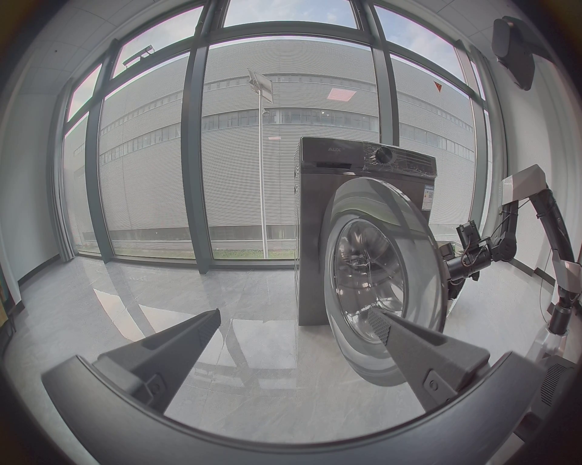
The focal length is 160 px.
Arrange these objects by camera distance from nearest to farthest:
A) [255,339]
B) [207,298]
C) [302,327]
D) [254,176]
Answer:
[255,339] < [302,327] < [207,298] < [254,176]

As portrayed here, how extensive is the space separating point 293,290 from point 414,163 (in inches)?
37.38

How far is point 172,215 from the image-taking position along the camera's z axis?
115.7cm

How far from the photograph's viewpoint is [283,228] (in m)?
1.232

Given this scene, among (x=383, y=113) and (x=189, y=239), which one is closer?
(x=383, y=113)

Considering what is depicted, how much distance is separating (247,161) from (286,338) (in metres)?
1.138

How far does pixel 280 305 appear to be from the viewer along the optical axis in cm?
87.7

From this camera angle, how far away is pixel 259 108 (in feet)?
3.065

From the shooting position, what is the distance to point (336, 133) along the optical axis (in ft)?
3.325

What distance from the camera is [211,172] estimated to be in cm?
108.1

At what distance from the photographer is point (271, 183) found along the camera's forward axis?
112.2 cm

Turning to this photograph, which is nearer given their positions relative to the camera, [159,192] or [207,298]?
[207,298]

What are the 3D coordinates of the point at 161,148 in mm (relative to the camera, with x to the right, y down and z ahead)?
(-1075, -701, 975)

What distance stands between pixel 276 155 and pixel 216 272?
102.8 centimetres

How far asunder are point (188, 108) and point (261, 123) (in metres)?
0.535

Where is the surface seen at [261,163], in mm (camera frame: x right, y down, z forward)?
(-214, -497, 1074)

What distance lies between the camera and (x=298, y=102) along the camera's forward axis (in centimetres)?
93.4

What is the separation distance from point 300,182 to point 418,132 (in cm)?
135.9

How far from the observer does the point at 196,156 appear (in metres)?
0.986

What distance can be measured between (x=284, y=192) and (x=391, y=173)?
30.82 inches

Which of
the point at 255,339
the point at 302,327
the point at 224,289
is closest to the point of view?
the point at 255,339

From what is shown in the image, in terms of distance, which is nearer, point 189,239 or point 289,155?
point 289,155

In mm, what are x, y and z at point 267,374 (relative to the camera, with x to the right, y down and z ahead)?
(-91, 557, 480)
